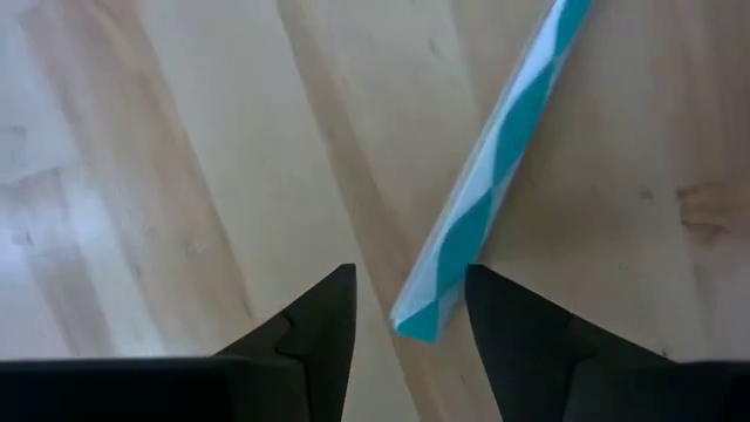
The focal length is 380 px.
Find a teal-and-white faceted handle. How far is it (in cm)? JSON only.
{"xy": [504, 152], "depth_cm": 10.3}
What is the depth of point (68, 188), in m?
0.139
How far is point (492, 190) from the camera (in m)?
0.105
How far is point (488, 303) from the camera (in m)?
0.090
